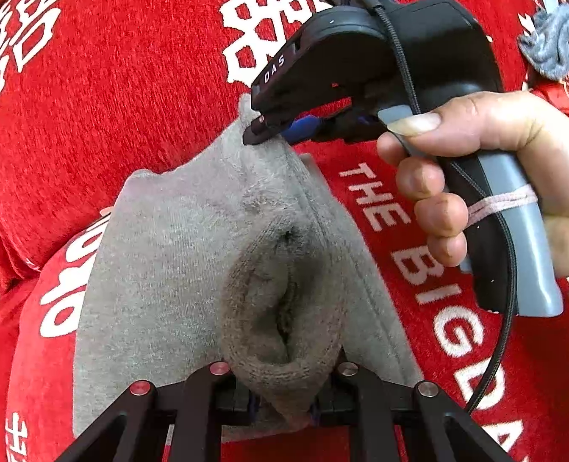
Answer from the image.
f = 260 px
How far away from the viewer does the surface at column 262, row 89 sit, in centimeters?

12

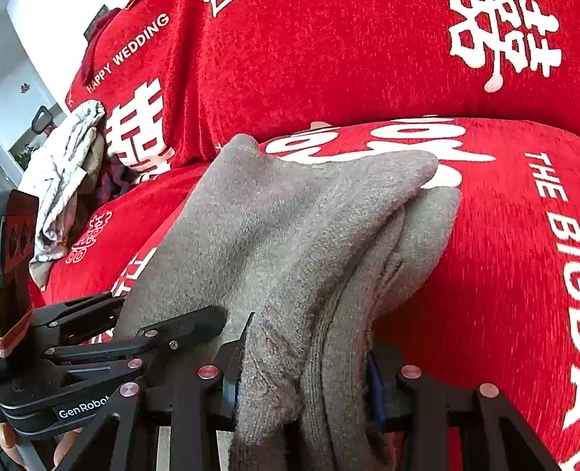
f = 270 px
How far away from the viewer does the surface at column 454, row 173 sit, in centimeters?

23

